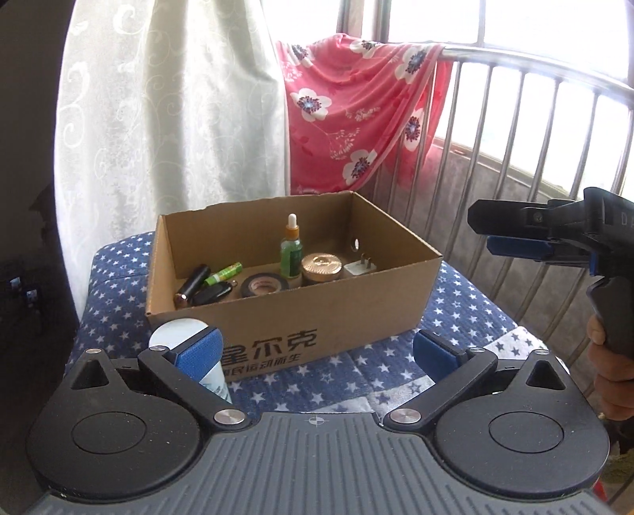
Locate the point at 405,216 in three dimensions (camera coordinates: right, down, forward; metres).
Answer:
(0.447, -0.228, 1.473)

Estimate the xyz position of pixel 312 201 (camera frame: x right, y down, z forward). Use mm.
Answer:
(-10, -92, 453)

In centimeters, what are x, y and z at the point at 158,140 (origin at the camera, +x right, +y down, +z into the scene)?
(-50.7, -38.3, 78.9)

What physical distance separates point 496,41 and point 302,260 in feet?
4.399

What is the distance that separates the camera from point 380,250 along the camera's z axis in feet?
1.404

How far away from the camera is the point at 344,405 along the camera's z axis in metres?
0.271

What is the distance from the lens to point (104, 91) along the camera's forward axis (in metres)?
0.372

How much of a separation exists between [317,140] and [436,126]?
1.967 ft

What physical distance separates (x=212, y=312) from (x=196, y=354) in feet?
0.415

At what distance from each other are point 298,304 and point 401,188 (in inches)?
52.79

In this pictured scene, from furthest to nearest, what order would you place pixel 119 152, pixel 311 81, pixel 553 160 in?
pixel 311 81 → pixel 553 160 → pixel 119 152

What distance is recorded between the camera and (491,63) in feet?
2.579

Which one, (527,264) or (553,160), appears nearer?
(553,160)

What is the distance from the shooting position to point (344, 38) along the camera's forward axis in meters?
1.340

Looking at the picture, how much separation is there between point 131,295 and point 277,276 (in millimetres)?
226

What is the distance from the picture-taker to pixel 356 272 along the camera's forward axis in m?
0.395

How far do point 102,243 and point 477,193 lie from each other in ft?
4.131

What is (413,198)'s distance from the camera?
139.6 cm

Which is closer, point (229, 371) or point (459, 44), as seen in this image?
point (229, 371)

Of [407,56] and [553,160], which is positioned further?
[407,56]

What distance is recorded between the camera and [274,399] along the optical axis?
0.895 ft

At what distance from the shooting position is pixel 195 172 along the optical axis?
95.6cm

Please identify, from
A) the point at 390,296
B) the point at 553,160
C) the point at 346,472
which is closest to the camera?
the point at 346,472
